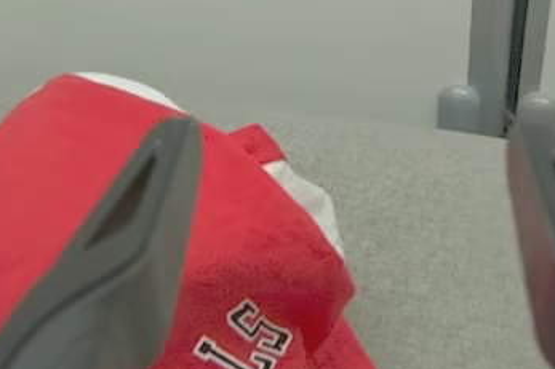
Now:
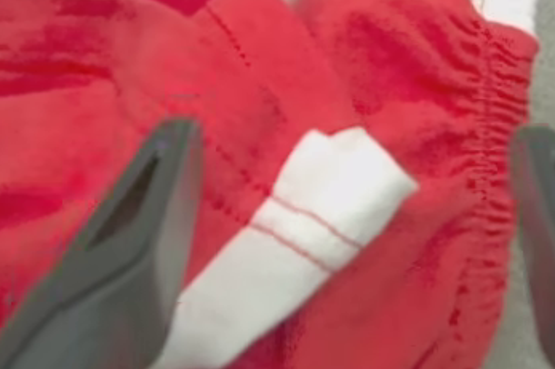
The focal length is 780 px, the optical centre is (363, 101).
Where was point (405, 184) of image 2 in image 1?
out of view
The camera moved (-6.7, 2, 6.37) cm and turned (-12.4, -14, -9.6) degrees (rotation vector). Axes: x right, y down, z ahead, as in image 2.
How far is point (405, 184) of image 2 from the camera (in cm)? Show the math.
Same point in image 1: out of view, so can't triangulate
Depth by eye ≈ 12.1 cm
